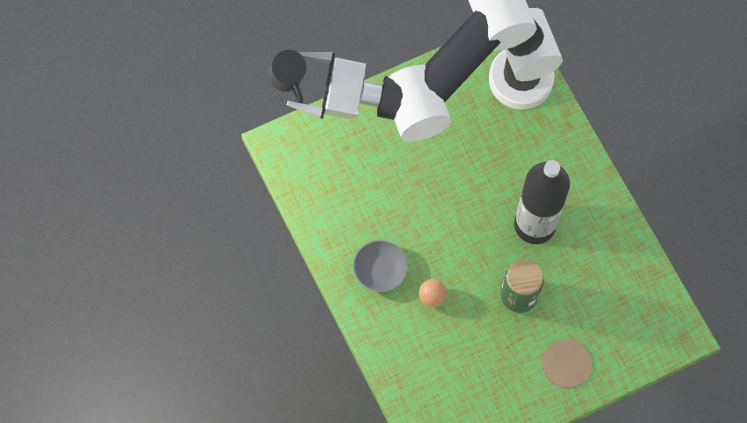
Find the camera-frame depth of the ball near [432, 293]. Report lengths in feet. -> 13.4
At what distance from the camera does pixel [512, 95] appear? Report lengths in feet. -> 14.0
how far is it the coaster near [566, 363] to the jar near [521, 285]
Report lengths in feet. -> 0.6
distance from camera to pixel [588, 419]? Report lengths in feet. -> 16.5
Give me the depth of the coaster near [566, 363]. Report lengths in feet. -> 13.4
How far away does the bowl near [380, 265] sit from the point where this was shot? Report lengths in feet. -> 13.6
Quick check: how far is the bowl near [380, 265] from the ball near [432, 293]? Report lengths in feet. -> 0.5
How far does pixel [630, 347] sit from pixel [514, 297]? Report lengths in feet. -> 0.9
